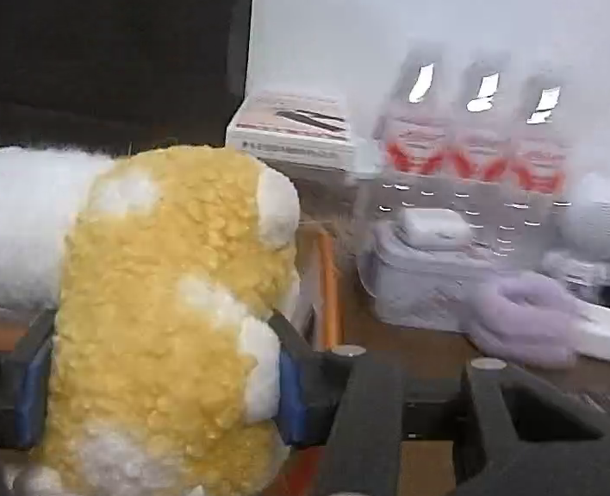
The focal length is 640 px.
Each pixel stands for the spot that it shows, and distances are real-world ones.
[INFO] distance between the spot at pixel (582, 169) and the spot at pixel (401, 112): 8.0 inches
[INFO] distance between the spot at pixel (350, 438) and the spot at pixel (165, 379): 1.7 inches
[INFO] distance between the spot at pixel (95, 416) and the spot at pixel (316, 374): 1.5 inches
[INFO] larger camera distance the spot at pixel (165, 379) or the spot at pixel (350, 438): The spot at pixel (165, 379)
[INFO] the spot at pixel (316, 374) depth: 4.1 inches
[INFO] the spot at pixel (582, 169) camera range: 23.9 inches
